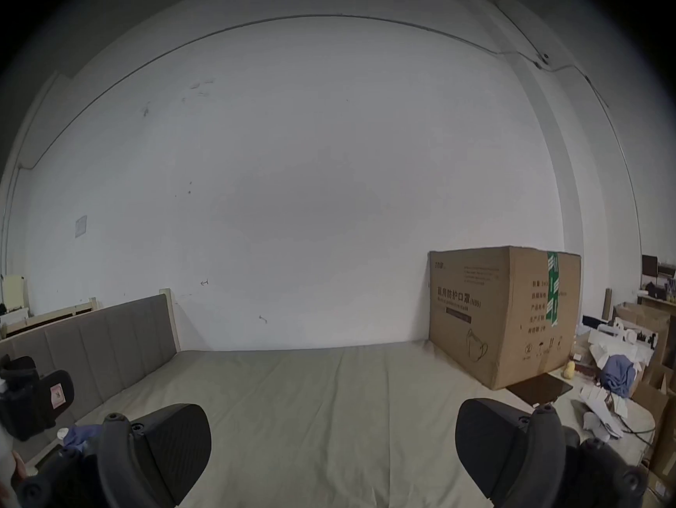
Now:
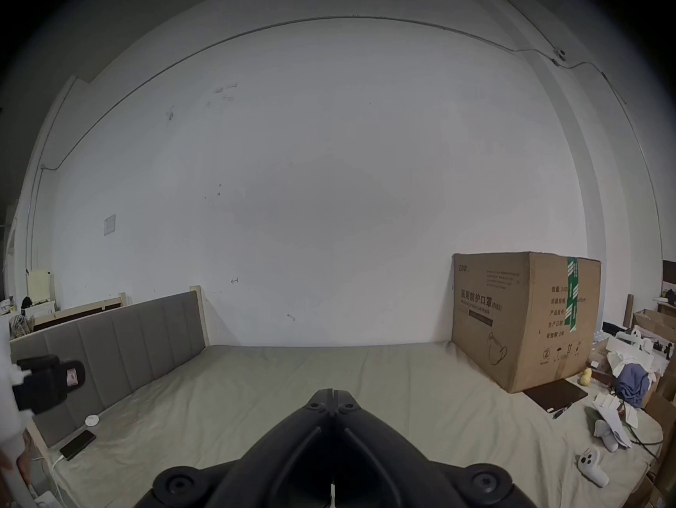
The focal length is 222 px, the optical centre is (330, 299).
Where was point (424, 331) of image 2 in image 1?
[400, 330]
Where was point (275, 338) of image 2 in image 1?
[247, 341]
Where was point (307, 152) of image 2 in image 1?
[280, 149]
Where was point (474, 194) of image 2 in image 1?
[450, 191]
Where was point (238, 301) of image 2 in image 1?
[208, 304]
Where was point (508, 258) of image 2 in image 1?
[486, 253]
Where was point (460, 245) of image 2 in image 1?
[436, 244]
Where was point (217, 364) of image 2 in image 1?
[188, 370]
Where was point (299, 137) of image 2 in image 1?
[273, 134]
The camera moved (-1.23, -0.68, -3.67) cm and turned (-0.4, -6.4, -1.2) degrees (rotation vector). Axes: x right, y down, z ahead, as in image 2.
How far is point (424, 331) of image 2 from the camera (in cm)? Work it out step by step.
In image 1: (400, 330)
Lens distortion: small
Without the rotation = (400, 330) rotated by (0.4, 6.4, 1.2) degrees = (428, 332)
Shift in x = 428 - 424 = 4 px, too small to triangulate
Depth by eye ≈ 118.9 cm
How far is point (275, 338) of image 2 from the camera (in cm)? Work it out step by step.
In image 1: (247, 341)
Lens distortion: small
Without the rotation = (247, 341) rotated by (0.4, 6.4, 1.2) degrees = (274, 337)
Shift in x = 274 - 275 = -1 px, too small to triangulate
Depth by eye ≈ 126.6 cm
